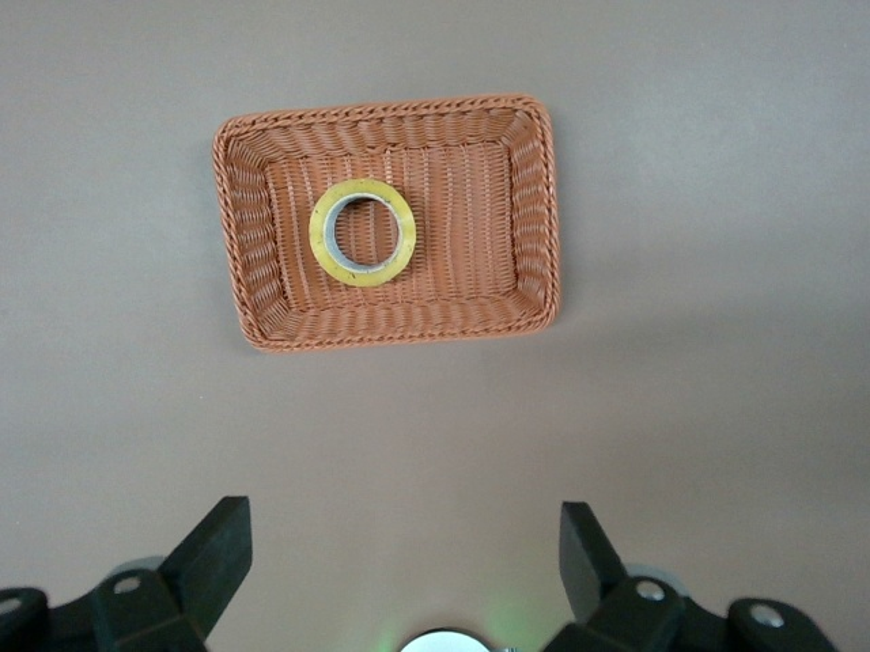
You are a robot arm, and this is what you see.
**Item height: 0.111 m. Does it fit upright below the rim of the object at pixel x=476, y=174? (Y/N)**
N.

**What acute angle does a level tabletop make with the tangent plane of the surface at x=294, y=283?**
Approximately 1 degree.

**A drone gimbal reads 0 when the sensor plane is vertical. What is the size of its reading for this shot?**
Approximately 79 degrees.

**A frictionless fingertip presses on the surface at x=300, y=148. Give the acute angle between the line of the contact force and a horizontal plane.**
Approximately 28 degrees.

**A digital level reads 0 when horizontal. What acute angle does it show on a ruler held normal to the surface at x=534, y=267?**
Approximately 22 degrees.

